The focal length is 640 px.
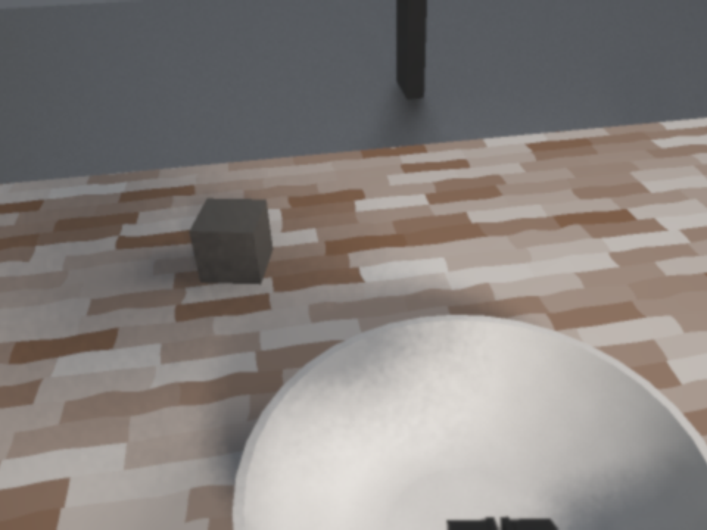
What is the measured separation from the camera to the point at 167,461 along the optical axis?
0.775 feet

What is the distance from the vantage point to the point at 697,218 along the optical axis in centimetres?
35.3

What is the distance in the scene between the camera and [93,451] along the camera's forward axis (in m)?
0.241

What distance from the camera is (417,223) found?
0.360 m

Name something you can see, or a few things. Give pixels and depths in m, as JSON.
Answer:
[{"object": "bowl", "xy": [475, 437], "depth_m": 0.231}, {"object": "block", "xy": [231, 240], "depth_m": 0.305}]

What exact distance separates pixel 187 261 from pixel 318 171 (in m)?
0.115

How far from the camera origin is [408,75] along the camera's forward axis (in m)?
2.695

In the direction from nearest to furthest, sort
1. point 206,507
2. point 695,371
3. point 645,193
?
1. point 206,507
2. point 695,371
3. point 645,193

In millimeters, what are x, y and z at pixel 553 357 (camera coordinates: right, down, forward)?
(71, 33, 226)

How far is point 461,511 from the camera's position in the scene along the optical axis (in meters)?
0.210

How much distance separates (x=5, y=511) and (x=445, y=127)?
2.427m

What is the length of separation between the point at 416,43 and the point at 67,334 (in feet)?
8.321

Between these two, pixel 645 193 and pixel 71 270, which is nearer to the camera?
pixel 71 270

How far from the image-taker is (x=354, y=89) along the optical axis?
2.875 m

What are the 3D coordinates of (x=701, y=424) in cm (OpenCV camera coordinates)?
(13.2, 6.0, 23.9)

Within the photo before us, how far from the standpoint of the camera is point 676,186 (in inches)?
15.07

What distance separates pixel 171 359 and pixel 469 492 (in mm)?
138
